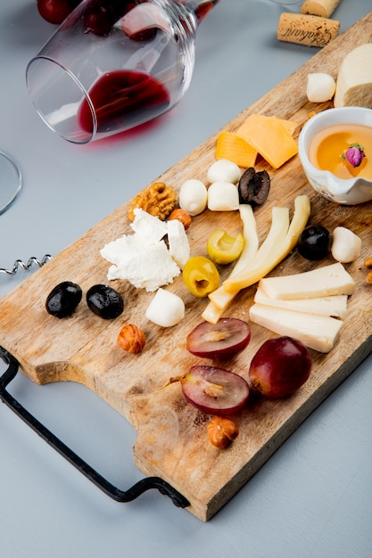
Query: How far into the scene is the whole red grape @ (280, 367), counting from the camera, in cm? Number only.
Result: 57.3
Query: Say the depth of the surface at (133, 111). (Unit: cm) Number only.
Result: 71.3
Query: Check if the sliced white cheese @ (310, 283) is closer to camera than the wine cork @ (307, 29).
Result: Yep.
